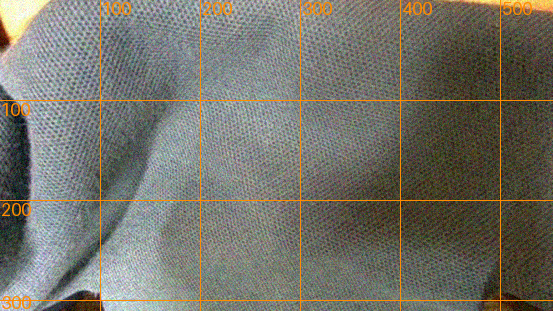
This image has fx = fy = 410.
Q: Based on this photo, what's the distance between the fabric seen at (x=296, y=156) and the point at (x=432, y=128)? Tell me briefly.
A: Estimated: 3.5cm.
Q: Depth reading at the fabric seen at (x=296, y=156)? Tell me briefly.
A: Maybe 10.7cm.
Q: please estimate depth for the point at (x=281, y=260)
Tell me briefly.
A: Roughly 11.5cm from the viewpoint.
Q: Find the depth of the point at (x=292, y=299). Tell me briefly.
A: The camera is 11.7cm from the point at (x=292, y=299).
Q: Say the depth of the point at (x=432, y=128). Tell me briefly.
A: 9.7cm, roughly.
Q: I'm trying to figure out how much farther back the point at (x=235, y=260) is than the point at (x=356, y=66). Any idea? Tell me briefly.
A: The point at (x=235, y=260) is 2.1cm farther back.
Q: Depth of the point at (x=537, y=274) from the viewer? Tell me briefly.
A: Looks like 9.5cm.
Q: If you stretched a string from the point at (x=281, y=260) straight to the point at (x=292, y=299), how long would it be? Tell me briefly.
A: Around 1.3cm.
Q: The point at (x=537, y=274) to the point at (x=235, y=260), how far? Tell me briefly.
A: Around 8.0cm, point to point.
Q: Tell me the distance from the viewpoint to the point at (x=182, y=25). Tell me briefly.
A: I'd say 10.1cm.
